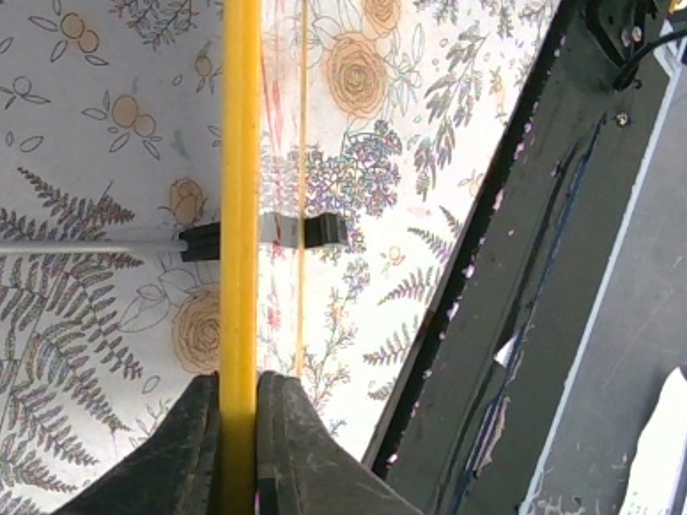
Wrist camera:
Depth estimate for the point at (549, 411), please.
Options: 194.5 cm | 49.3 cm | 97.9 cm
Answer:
49.3 cm
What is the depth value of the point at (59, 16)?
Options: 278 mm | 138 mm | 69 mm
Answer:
278 mm
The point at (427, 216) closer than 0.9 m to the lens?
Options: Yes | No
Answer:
Yes
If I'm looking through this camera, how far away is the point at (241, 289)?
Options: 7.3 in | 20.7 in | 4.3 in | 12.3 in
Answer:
4.3 in
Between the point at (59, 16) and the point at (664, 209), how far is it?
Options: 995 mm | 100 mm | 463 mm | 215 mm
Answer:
463 mm
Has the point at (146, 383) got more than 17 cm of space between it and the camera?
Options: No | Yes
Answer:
Yes
